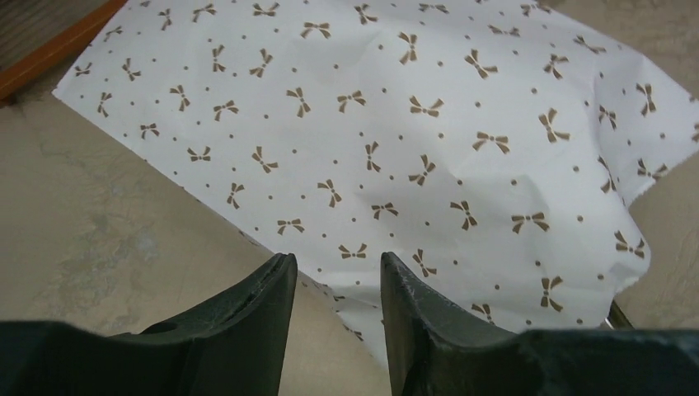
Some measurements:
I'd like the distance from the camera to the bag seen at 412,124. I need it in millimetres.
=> 191
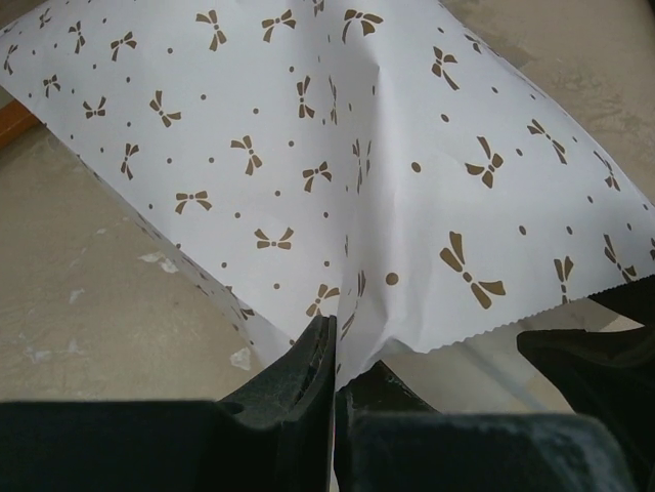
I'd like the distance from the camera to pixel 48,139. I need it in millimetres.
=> 363
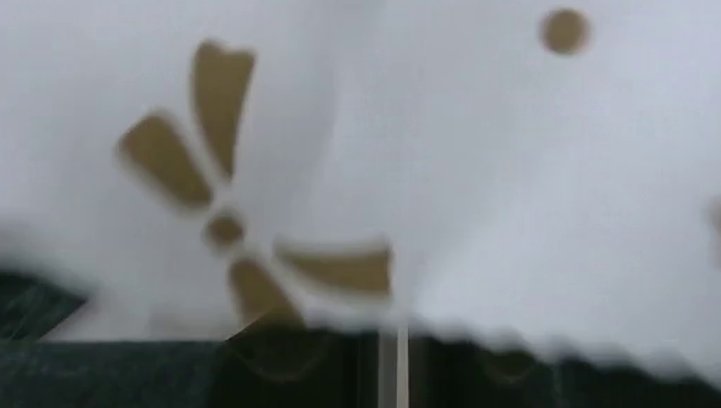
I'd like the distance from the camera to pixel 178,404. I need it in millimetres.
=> 34
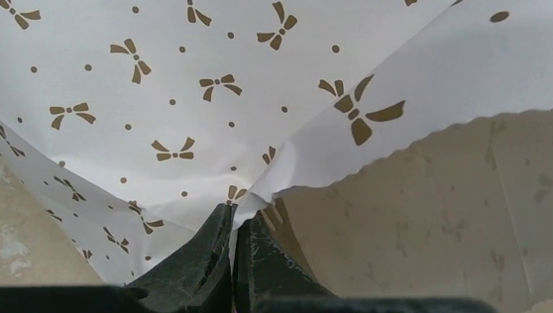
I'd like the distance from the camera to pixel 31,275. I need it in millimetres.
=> 291
